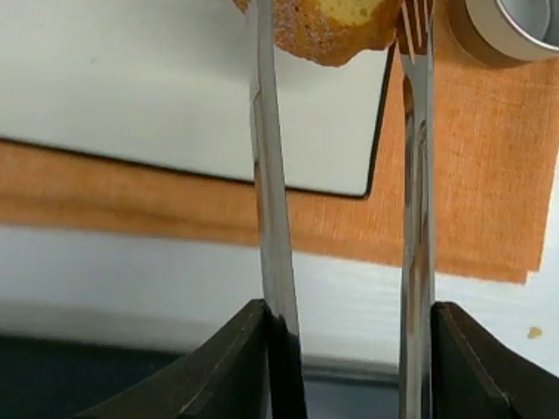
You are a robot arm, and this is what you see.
I'd like to know the distance between the spot at (95, 48) and the white plate at (98, 58).
about 0.5 centimetres

Given 43 centimetres, is the spot at (255, 219) nearer the camera than that? Yes or no?
yes

The spot at (522, 307) — depth?
about 34.1 centimetres

Camera distance of the white plate at (98, 58)?
about 31.0 centimetres

